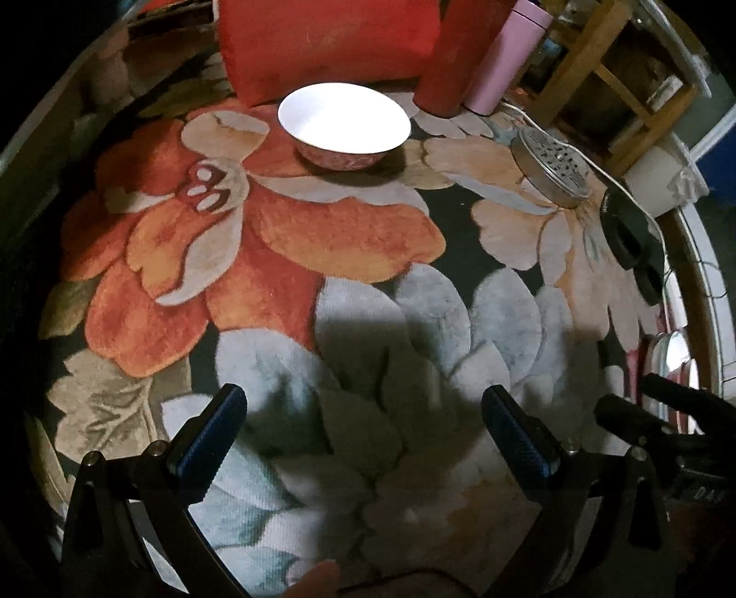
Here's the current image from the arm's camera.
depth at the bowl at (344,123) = 23 cm
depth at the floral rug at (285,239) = 21 cm
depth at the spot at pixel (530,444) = 7 cm
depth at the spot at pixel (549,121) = 36 cm
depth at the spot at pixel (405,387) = 19 cm
